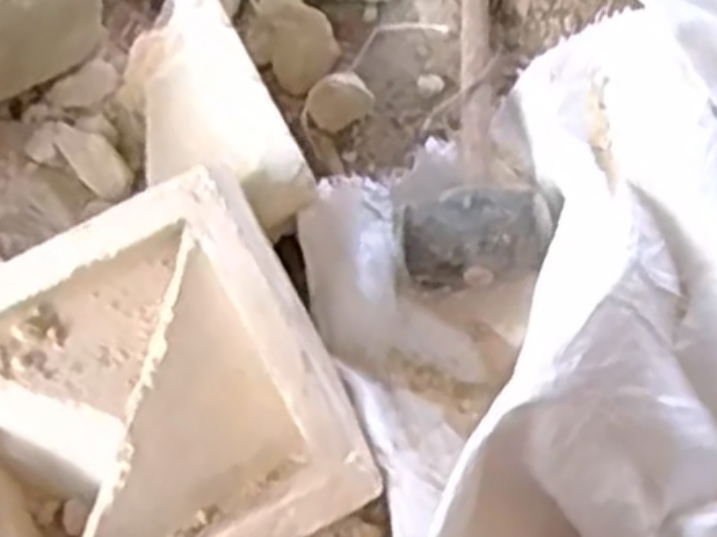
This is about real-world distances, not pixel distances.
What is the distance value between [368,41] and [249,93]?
14.0 centimetres

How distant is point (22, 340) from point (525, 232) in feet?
0.94

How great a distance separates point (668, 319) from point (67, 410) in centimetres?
33.4

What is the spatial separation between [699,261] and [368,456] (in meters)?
0.22

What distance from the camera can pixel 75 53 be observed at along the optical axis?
80.2 centimetres

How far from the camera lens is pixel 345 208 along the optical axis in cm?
70.0

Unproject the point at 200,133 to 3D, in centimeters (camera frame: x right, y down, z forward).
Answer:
(-10.2, -8.9, 75.1)

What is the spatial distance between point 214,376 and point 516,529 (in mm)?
183

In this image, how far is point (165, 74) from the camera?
30.49 inches

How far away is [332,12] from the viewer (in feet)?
2.76

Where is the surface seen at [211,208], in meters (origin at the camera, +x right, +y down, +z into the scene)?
(-0.075, -0.032, 0.600)

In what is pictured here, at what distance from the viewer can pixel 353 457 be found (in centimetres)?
60.2

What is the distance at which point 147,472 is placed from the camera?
61.7 cm

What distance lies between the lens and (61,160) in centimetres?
78.4

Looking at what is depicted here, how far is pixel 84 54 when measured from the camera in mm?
808

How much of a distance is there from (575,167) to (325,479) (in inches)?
10.56

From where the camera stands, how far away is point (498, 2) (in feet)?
2.72

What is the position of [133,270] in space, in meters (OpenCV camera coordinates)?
(-0.125, 0.000, 0.653)
